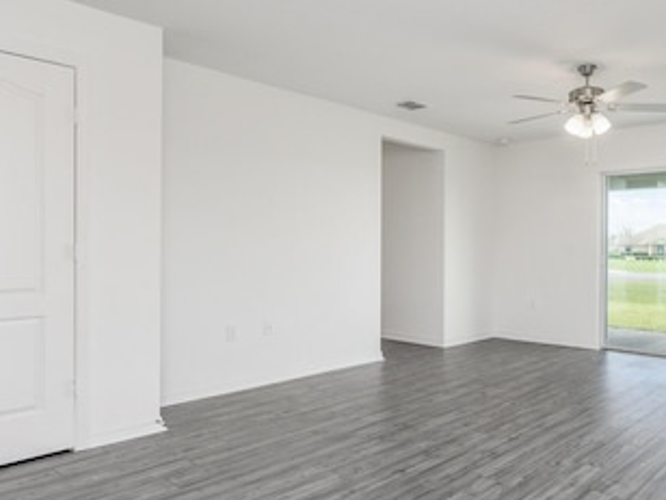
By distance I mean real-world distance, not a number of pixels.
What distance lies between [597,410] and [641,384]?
101cm

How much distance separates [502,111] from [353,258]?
221cm

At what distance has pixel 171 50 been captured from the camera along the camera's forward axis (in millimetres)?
4410

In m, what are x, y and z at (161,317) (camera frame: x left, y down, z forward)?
(1.18, 0.49, 4.37)

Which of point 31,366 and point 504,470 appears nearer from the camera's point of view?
point 504,470

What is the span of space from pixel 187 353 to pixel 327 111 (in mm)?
2637

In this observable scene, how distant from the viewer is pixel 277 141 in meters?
5.26

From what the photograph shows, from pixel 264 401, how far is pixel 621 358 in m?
3.90

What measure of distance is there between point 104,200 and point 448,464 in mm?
2680

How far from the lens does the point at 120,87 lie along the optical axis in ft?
12.8

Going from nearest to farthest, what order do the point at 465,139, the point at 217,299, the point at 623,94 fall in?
1. the point at 623,94
2. the point at 217,299
3. the point at 465,139

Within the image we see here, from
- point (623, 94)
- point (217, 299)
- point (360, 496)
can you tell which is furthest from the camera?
point (217, 299)

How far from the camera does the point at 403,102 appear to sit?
545 centimetres

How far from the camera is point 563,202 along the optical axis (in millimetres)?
6498

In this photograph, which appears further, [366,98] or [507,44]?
[366,98]

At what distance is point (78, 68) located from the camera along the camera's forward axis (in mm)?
3746

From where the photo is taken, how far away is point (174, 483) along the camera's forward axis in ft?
10.3

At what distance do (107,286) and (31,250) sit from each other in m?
0.45

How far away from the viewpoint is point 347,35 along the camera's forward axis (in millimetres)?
3772

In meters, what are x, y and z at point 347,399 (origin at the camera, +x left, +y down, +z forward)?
(-0.17, 1.23, 4.57)

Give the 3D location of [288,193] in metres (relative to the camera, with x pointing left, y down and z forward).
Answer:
(0.34, -0.53, 5.35)

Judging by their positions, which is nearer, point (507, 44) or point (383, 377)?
point (507, 44)

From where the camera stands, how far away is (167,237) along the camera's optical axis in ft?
15.3
